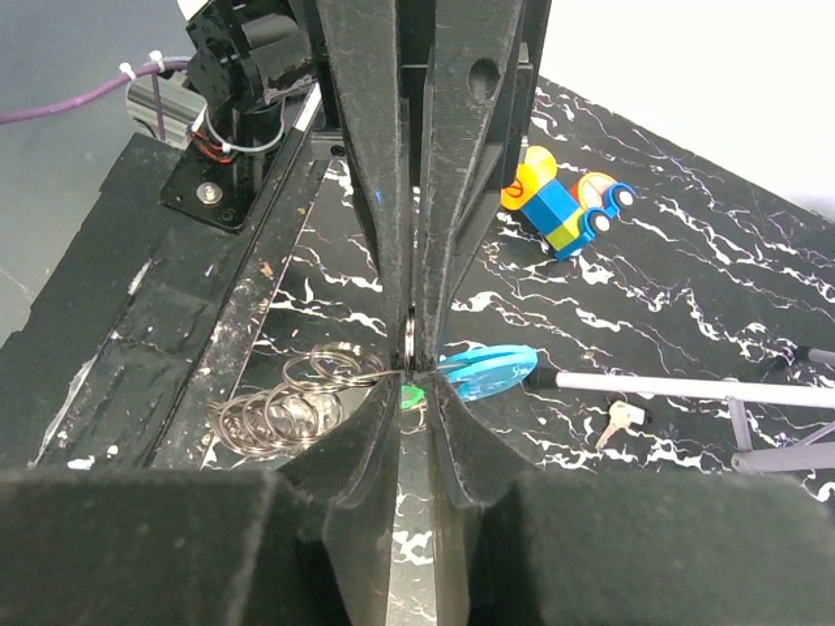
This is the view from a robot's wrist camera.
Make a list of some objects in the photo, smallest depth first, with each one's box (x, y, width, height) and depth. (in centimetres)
1. small key: [595, 400, 51, 50], 48.6 cm
2. colorful toy truck: [501, 146, 136, 115], 48.7 cm

